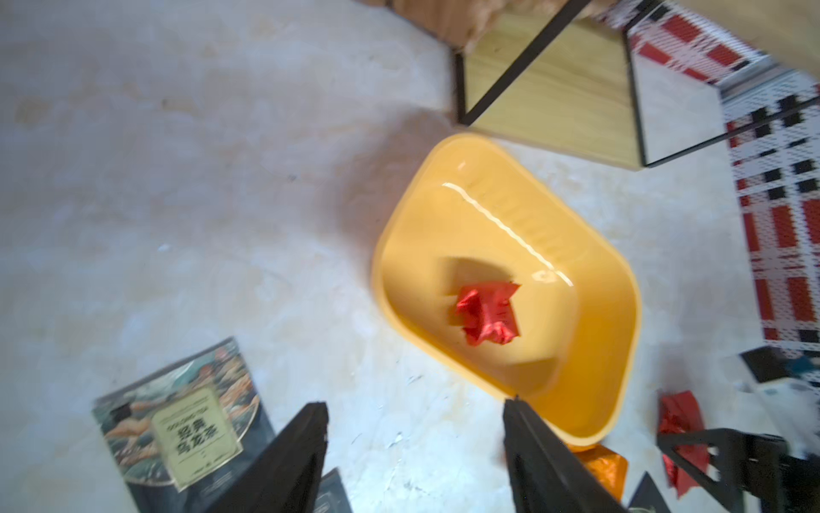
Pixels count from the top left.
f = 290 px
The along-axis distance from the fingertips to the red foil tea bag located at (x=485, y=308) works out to 0.140 m.
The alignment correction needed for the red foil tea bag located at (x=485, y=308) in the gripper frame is 0.063 m to the right and 0.065 m down.
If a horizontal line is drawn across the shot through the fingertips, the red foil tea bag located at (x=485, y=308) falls above it.
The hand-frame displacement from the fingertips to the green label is 0.148 m to the left, 0.096 m down and 0.060 m forward.
